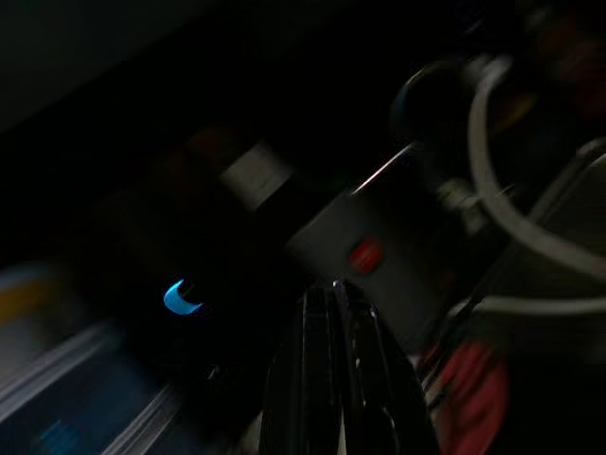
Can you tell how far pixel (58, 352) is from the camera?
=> 38.8 cm.
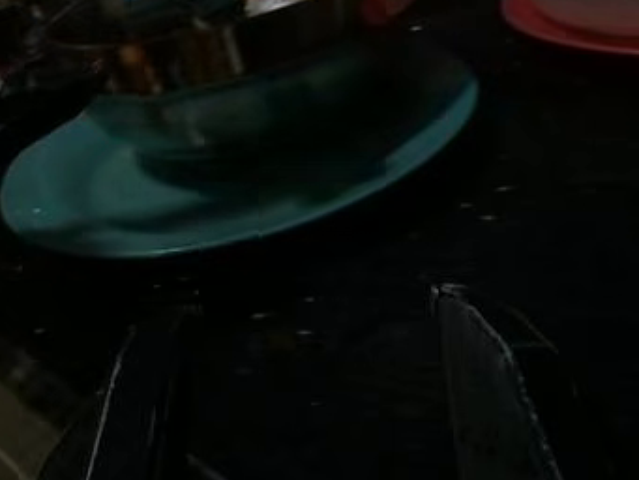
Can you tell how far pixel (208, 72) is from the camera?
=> 26.8 cm.
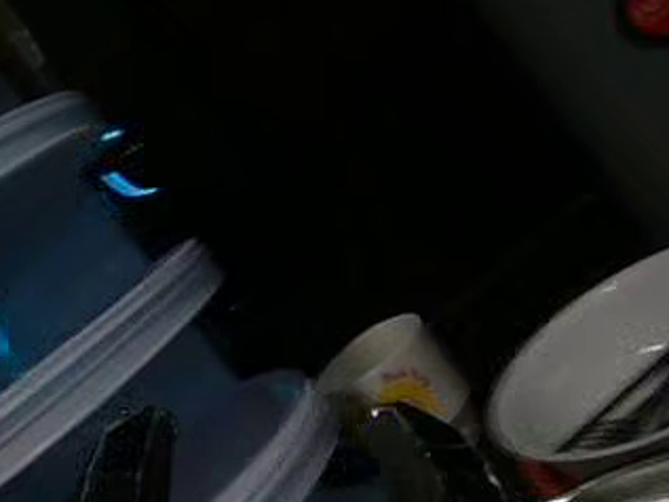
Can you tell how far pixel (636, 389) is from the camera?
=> 43.3 cm.
